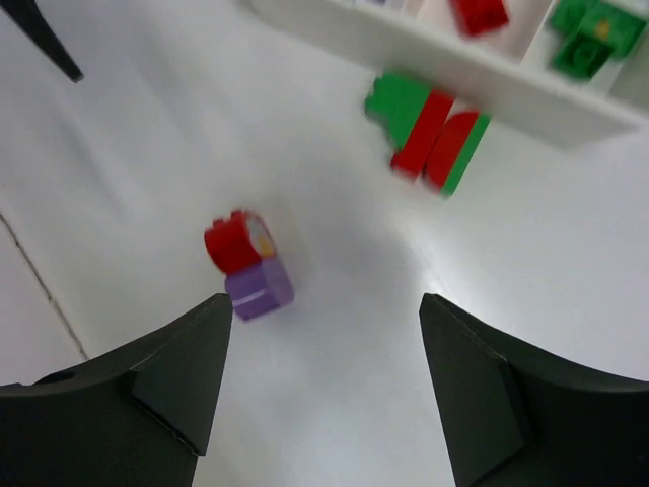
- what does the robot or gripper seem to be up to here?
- it seems to be picking up or sorting toy building blocks on a table.
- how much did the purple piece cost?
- can't tell from the photo
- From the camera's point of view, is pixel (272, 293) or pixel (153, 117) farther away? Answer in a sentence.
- Pixel (153, 117) sits farther back.
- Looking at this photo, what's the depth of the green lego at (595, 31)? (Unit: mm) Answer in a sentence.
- It's 276 mm away.
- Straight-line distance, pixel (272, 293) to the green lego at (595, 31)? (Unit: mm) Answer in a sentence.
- It comes to 292 mm.
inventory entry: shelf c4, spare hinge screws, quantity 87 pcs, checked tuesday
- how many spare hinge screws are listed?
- 87 pcs
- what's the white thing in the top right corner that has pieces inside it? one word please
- tray
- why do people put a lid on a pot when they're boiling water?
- the lid traps heat so the water boils faster.
